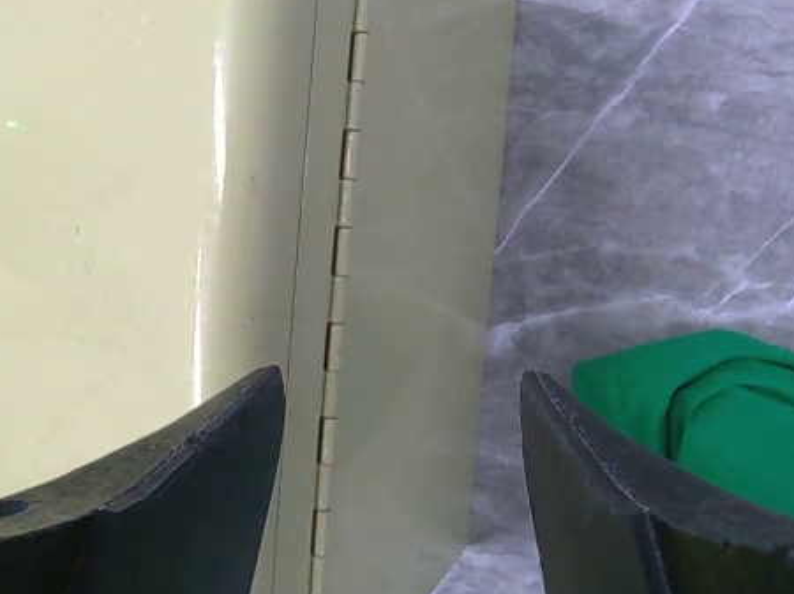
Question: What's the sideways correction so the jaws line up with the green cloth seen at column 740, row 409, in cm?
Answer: 12.7 right

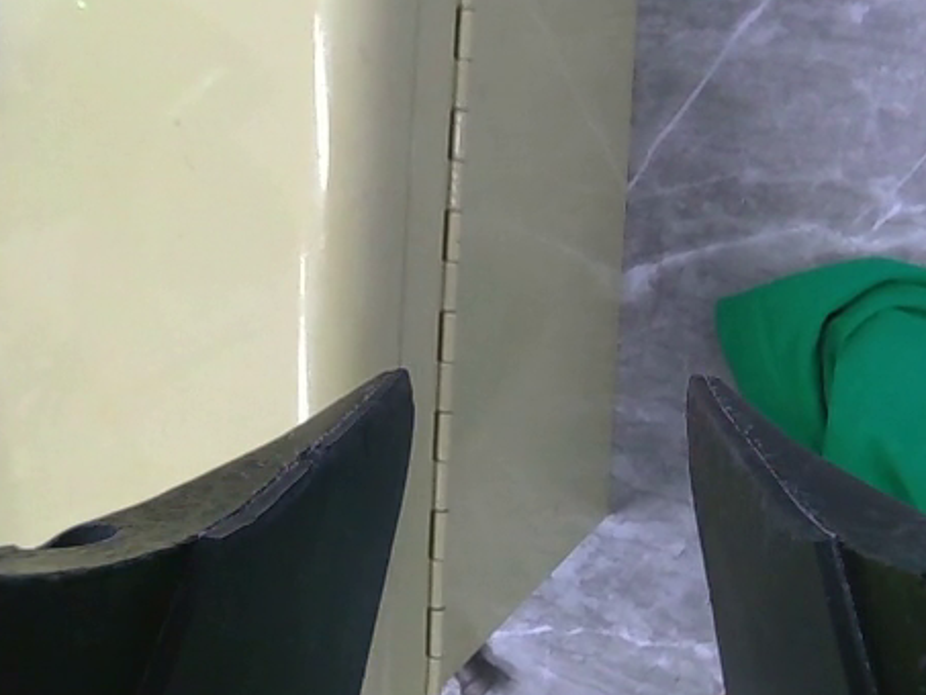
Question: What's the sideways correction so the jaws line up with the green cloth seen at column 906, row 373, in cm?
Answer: 12.2 right

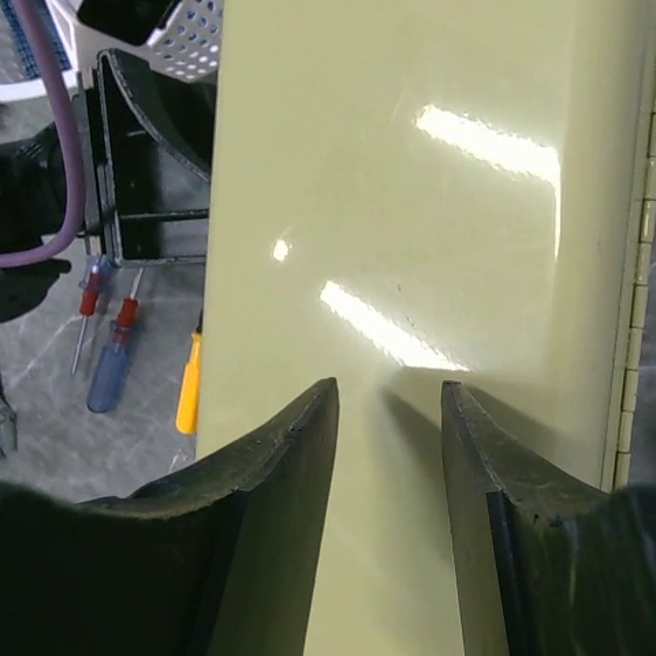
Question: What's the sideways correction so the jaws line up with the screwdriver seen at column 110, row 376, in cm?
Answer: 24.5 left

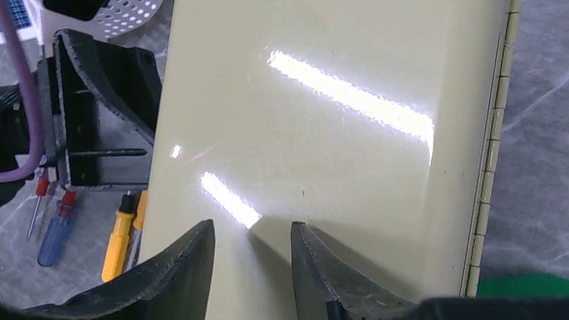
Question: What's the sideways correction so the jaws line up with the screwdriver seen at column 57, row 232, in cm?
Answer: 23.7 left

